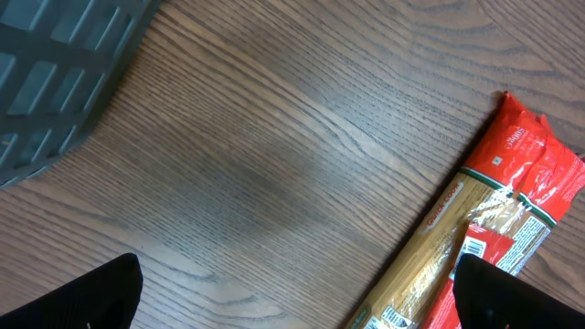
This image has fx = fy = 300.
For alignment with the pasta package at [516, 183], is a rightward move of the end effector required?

Yes

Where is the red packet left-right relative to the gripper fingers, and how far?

13.6 centimeters to the right

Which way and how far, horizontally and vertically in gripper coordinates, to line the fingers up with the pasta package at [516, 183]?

15.9 centimeters to the right and 3.1 centimeters down

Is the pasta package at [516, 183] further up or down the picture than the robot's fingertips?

Up

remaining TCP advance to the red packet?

9.1 centimeters

